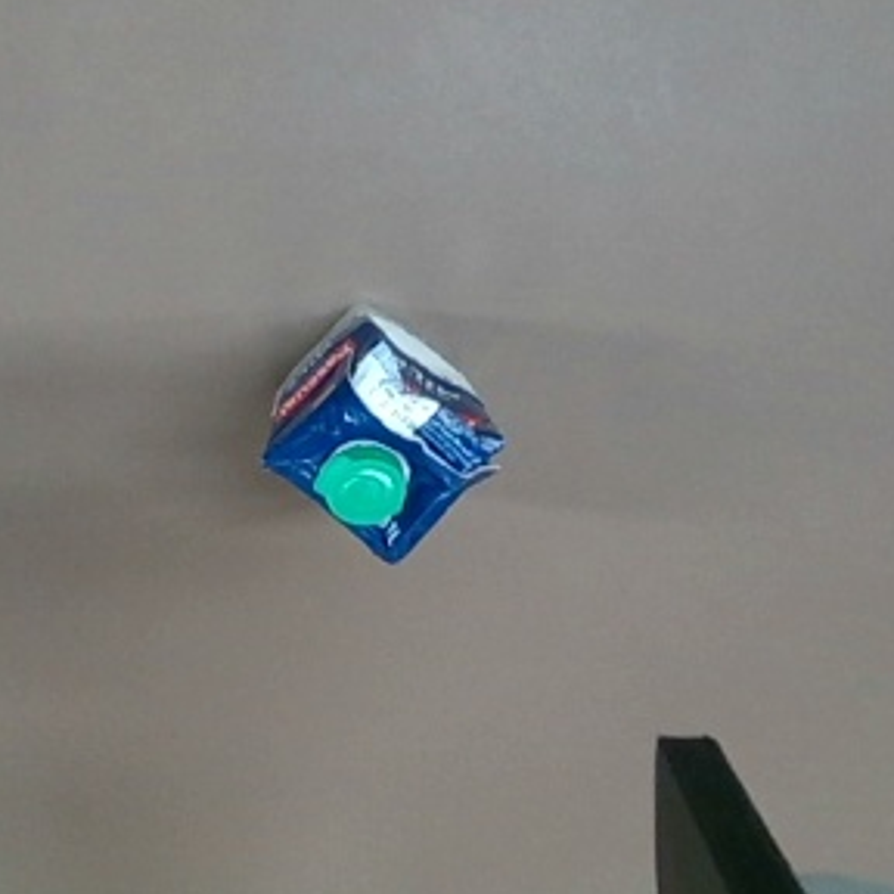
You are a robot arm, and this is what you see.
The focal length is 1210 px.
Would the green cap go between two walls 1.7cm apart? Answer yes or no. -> No.
